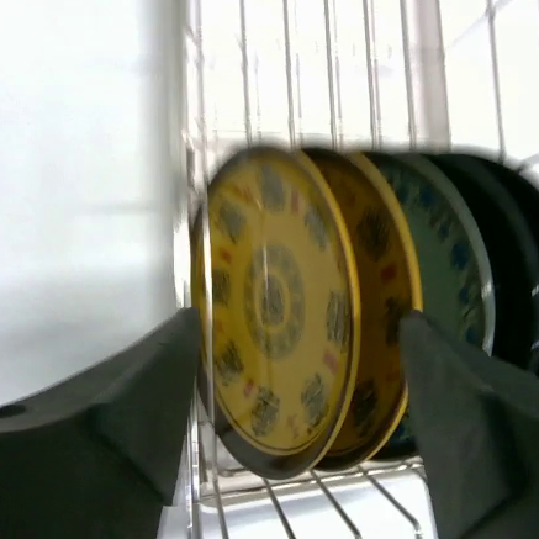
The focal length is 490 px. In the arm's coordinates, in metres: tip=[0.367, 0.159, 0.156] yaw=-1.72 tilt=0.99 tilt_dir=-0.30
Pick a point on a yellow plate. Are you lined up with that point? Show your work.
Yellow plate: pixel (285, 301)
Going straight down, the gripper lands at: (263, 315)
Offset right in the picture ≈ 0.008 m
Offset up in the picture ≈ 0.006 m
Picture right, in the arm's axes = (cos(yaw), sin(yaw)) = (cos(-1.72), sin(-1.72)) = (-0.149, -0.989)
Picture up, in the arm's axes = (-sin(yaw), cos(yaw)) = (0.989, -0.149)
Move = offset right × picture right + offset up × picture up = 0.008 × (-0.149, -0.989) + 0.006 × (0.989, -0.149) = (0.005, -0.009) m
Target = tip + move = (0.367, 0.159) + (0.005, -0.009) = (0.372, 0.150) m
Distance to move = √(0.005² + (-0.009)²) = 0.010 m
Lined up (within 0.02 m)? 0.010 < 0.02, so yes
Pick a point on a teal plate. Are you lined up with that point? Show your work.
Teal plate: pixel (444, 231)
Going straight down, the gripper lands at: (263, 315)
Offset right in the picture ≈ 0.070 m
Offset up in the picture ≈ 0.035 m
Picture right, in the arm's axes = (cos(yaw), sin(yaw)) = (cos(-1.72), sin(-1.72)) = (-0.149, -0.989)
Picture up, in the arm's axes = (-sin(yaw), cos(yaw)) = (0.989, -0.149)
Move = offset right × picture right + offset up × picture up = 0.070 × (-0.149, -0.989) + 0.035 × (0.989, -0.149) = (0.024, -0.074) m
Target = tip + move = (0.367, 0.159) + (0.024, -0.074) = (0.391, 0.085) m
Distance to move = √(0.024² + (-0.074)²) = 0.078 m
Lined up (within 0.02 m)? 0.078 ≥ 0.02, so no
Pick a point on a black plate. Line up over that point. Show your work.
Black plate: pixel (518, 276)
Going straight down, the gripper lands at: (263, 315)
Offset right in the picture ≈ 0.093 m
Offset up in the picture ≈ 0.015 m
Picture right, in the arm's axes = (cos(yaw), sin(yaw)) = (cos(-1.72), sin(-1.72)) = (-0.149, -0.989)
Picture up, in the arm's axes = (-sin(yaw), cos(yaw)) = (0.989, -0.149)
Move = offset right × picture right + offset up × picture up = 0.093 × (-0.149, -0.989) + 0.015 × (0.989, -0.149) = (0.001, -0.094) m
Target = tip + move = (0.367, 0.159) + (0.001, -0.094) = (0.368, 0.065) m
Distance to move = √(0.001² + (-0.094)²) = 0.094 m
Lined up before the move (within 0.02 m)? 0.094 ≥ 0.02, so no
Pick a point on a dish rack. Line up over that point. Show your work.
Dish rack: pixel (249, 75)
Going straight down, the gripper lands at: (263, 315)
Offset right in the picture ≈ 0.001 m
Offset up in the picture ≈ 0.156 m
Picture right, in the arm's axes = (cos(yaw), sin(yaw)) = (cos(-1.72), sin(-1.72)) = (-0.149, -0.989)
Picture up, in the arm's axes = (-sin(yaw), cos(yaw)) = (0.989, -0.149)
Move = offset right × picture right + offset up × picture up = 0.001 × (-0.149, -0.989) + 0.156 × (0.989, -0.149) = (0.154, -0.024) m
Target = tip + move = (0.367, 0.159) + (0.154, -0.024) = (0.521, 0.135) m
Distance to move = √(0.154² + (-0.024)²) = 0.156 m
Lined up before the move (within 0.02 m)? 0.156 ≥ 0.02, so no
